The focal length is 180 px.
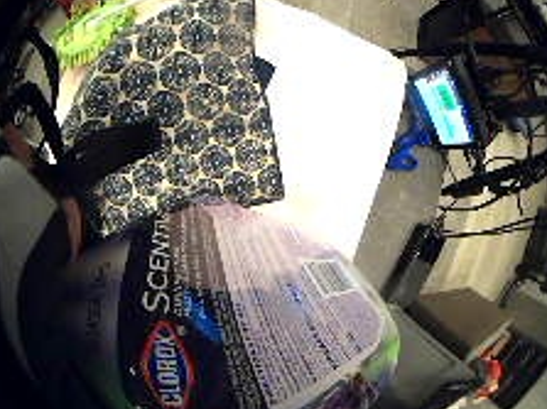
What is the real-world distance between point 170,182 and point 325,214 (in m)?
0.196

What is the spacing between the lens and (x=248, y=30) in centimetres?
16.2

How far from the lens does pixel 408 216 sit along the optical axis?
0.819ft

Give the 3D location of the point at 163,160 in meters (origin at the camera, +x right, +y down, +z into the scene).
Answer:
(-0.126, -0.047, 0.193)

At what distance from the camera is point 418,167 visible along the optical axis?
0.770 ft

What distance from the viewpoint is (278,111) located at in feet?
0.707

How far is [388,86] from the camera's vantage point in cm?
19.8

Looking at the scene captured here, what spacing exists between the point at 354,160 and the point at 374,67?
0.144 meters

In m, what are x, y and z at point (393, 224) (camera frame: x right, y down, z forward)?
(0.187, 0.034, 0.252)

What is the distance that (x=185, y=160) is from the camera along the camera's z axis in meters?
0.203

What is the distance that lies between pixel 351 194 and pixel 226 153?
169mm

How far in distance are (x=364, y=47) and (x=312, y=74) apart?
97mm

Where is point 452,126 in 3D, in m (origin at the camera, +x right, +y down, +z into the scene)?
(0.248, -0.110, 0.169)

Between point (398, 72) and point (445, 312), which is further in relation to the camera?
point (445, 312)

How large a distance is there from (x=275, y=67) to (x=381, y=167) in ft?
0.649

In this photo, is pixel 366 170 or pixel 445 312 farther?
pixel 445 312

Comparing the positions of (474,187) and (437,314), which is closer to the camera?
(474,187)

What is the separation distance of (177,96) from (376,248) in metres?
0.328

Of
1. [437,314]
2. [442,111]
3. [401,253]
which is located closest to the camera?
[442,111]

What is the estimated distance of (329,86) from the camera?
8.10 inches

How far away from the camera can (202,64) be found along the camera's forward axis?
15.0cm

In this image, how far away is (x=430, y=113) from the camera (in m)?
0.195

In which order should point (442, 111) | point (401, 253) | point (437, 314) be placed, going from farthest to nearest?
point (437, 314) > point (401, 253) > point (442, 111)
